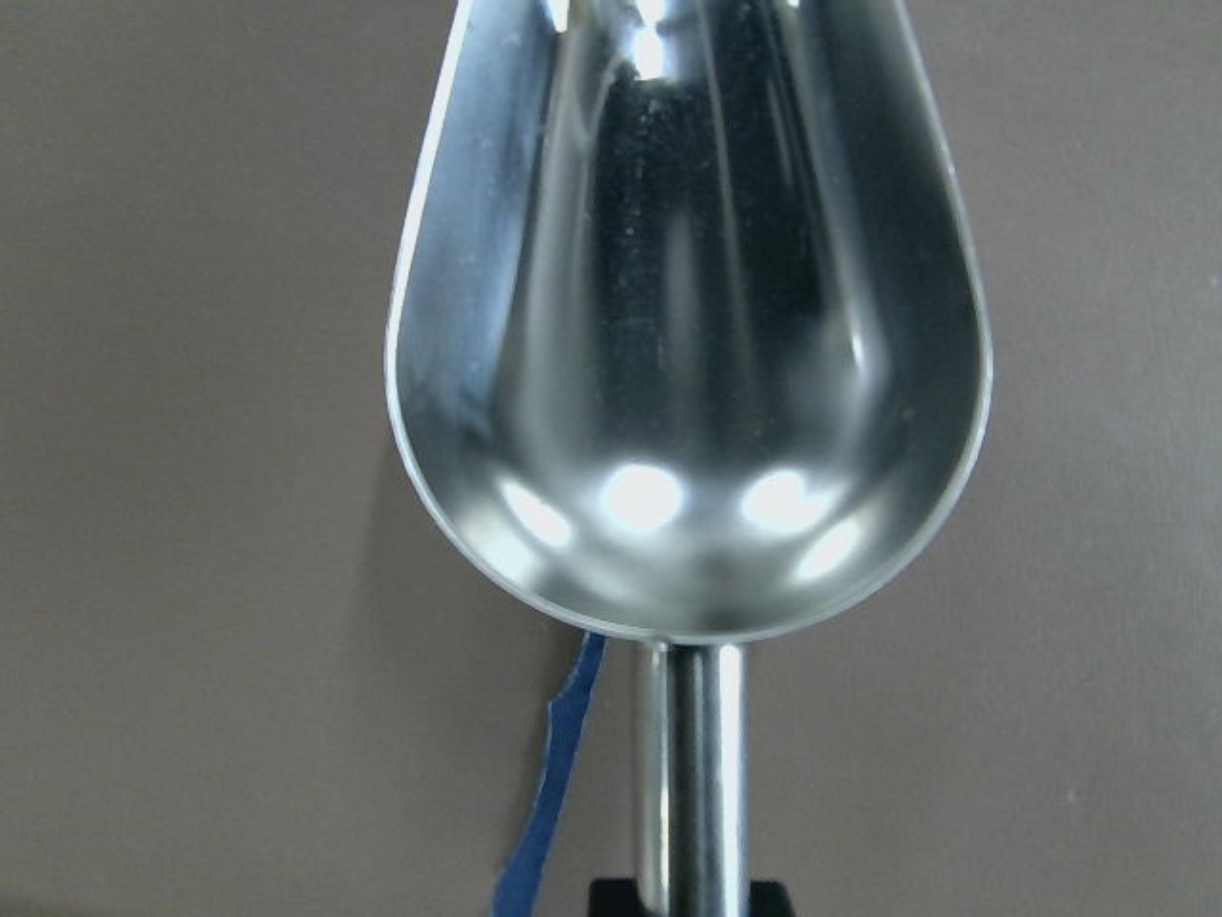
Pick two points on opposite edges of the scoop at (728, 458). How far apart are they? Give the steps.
True size ≈ 8.0 cm
Edges: (403, 458), (972, 458)
Size in pixels = 972 - 403 = 569 px
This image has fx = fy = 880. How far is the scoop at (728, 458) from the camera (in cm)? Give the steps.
Depth = focal length * true size / size in pixels = 880 * 8.0 / 569 = 12.4 cm
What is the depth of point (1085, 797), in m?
0.212
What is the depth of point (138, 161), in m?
0.226
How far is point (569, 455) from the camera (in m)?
0.125
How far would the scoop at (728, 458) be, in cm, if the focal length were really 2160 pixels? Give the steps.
Depth = focal length * true size / size in pixels = 2160 * 8.0 / 569 = 30.4 cm
